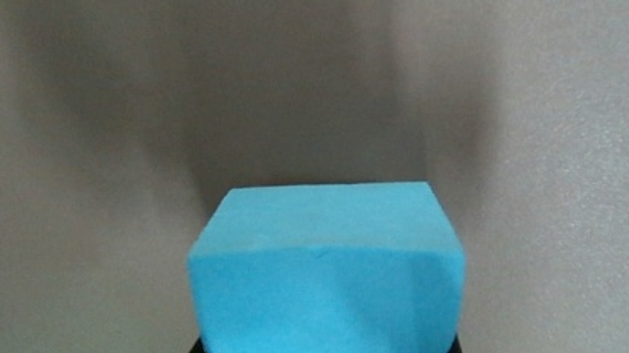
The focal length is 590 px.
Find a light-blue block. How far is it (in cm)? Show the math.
Pixel: (328, 285)
Edges: (202, 336), (455, 332)
Span in the image = √((455 − 202)² + (336 − 332)²) = 253 px
Physical span ≈ 5.6 cm
Distance = focal length × physical span / span in the image = 590 × 5.6 / 253 = 13.1 cm
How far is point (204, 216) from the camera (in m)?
0.194
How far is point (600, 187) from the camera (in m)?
0.175
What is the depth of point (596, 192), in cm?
17.6
